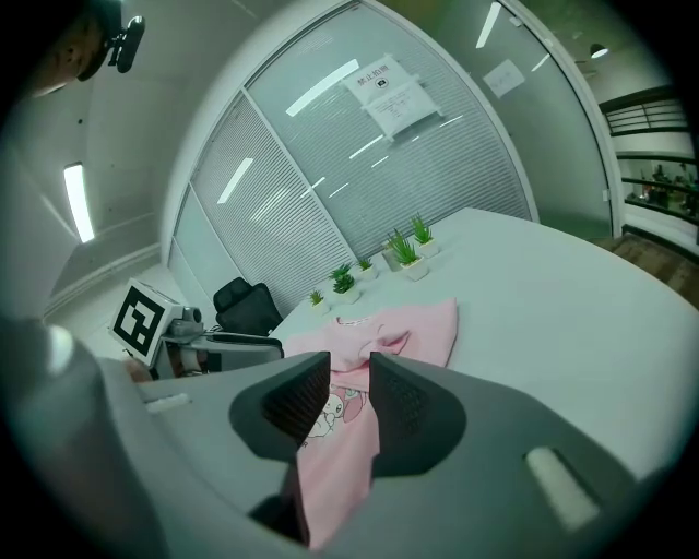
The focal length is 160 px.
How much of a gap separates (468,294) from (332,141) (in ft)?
3.343

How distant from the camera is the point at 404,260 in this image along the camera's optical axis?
399 millimetres

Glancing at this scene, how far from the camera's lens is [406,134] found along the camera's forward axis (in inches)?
27.16

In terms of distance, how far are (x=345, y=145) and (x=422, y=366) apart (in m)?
1.056

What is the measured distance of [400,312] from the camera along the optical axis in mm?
308

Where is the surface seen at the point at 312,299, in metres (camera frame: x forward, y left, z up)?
(0.568, 0.130, -0.092)

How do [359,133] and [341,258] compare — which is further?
[341,258]

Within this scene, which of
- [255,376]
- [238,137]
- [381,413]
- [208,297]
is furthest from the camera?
[208,297]

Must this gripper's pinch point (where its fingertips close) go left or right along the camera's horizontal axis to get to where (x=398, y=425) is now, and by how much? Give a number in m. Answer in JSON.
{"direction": "right", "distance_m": 0.034}

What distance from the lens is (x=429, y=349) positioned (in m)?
0.187

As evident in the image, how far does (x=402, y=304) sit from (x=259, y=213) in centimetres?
123.5

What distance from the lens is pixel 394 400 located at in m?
0.077

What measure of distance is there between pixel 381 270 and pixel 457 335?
0.444 meters

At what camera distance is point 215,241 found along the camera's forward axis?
1417 millimetres

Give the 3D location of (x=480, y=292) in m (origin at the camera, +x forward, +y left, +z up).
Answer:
(0.230, -0.214, -0.030)

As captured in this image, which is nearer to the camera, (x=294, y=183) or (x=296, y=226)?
(x=294, y=183)

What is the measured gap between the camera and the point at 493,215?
42.5 cm

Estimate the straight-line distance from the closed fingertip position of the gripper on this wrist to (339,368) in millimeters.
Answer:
166

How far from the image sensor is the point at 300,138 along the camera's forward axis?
83.2 centimetres

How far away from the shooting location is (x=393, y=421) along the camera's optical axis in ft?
0.250

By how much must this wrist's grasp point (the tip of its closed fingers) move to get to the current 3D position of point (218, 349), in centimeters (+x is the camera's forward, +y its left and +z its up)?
(2.1, 12.0, -2.1)

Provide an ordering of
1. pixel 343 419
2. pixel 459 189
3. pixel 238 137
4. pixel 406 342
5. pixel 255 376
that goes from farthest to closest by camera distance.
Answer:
pixel 238 137 → pixel 459 189 → pixel 406 342 → pixel 343 419 → pixel 255 376

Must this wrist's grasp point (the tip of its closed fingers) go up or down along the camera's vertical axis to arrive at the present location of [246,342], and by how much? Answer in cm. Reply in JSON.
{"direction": "down", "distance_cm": 2.8}

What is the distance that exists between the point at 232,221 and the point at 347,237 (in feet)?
3.511

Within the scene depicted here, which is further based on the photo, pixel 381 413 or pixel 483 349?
pixel 483 349

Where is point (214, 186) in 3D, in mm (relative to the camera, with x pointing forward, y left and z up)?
(1150, 1229, 797)

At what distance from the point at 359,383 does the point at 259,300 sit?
1.347m
